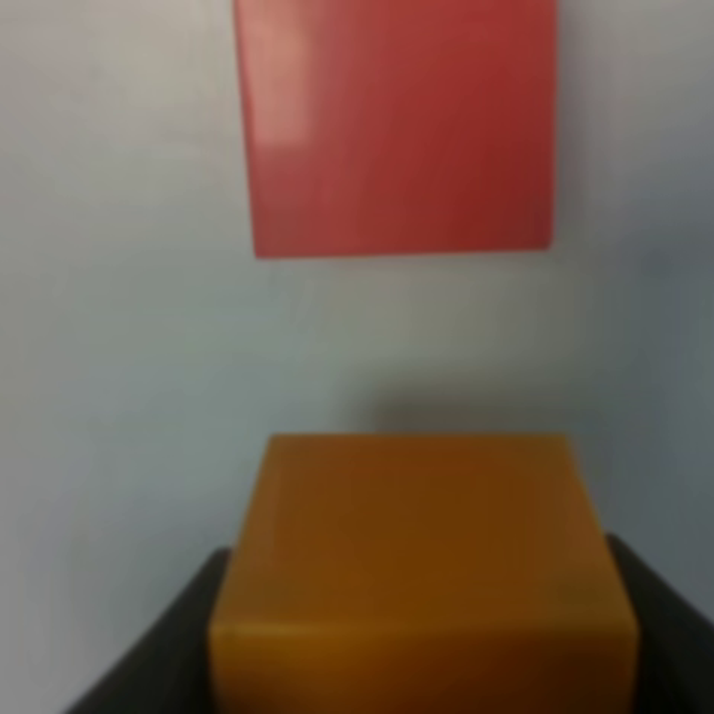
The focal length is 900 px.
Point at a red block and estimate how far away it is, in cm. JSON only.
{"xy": [399, 115], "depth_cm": 12.4}
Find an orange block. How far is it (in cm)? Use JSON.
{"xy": [412, 573], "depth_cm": 10.8}
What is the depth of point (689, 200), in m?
0.165
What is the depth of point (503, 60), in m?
0.121
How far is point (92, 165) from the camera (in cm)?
16.4
